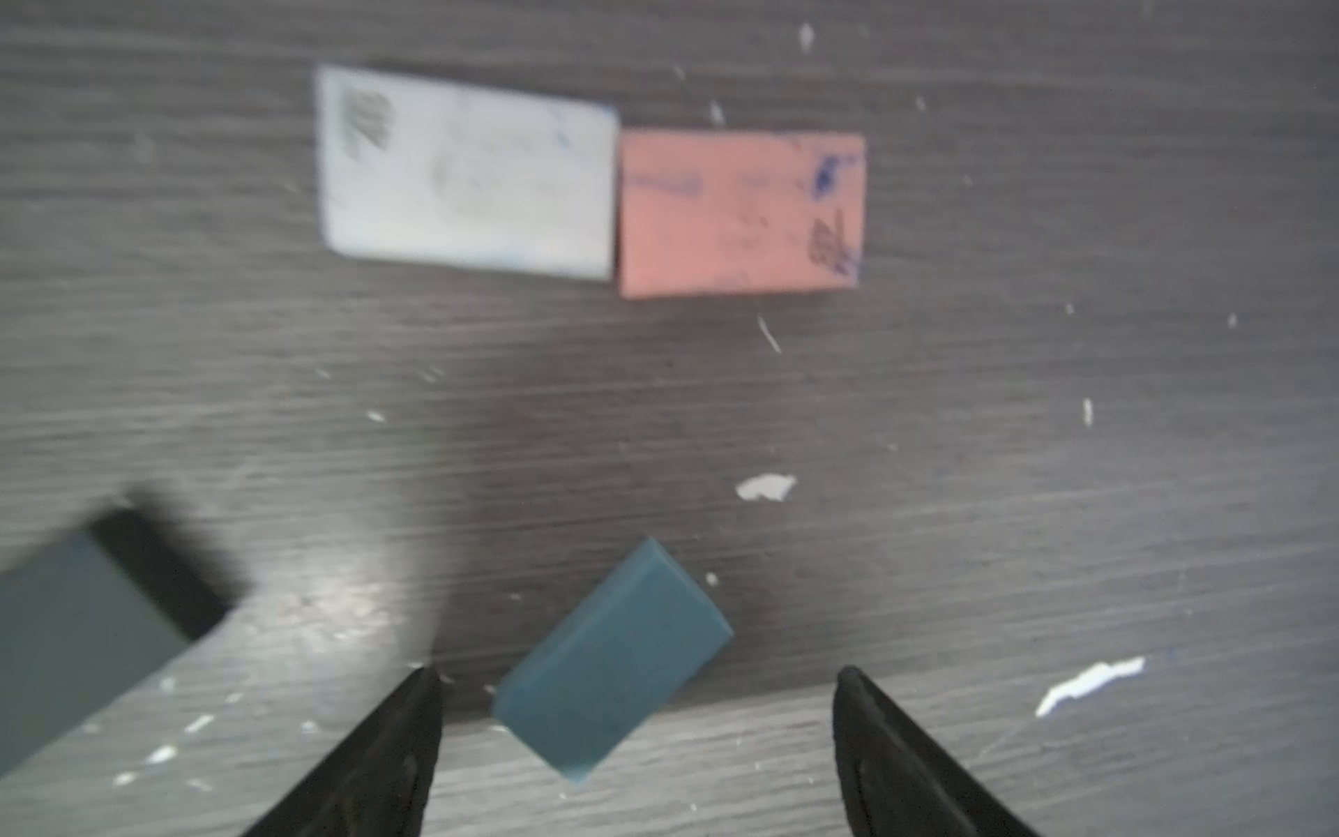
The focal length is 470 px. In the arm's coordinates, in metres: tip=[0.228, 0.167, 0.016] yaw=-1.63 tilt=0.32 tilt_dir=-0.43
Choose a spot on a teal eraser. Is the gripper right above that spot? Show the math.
Teal eraser: pixel (612, 659)
Where the gripper would land: (653, 688)
Error right in the image ≈ -0.008 m
Error up in the image ≈ 0.008 m
Image right, in the arm's axes = (cos(yaw), sin(yaw)) = (cos(-1.63), sin(-1.63)) = (-0.059, -0.998)
Image up, in the arm's axes = (-sin(yaw), cos(yaw)) = (0.998, -0.059)
Move = error right · image right + error up · image up = -0.008 · (-0.059, -0.998) + 0.008 · (0.998, -0.059) = (0.008, 0.008) m
Target = tip + move = (0.228, 0.167) + (0.008, 0.008) = (0.236, 0.175) m
Length of the move = √(0.008² + 0.008²) = 0.011 m
Lined up (within 0.02 m)? 0.011 < 0.02, so yes
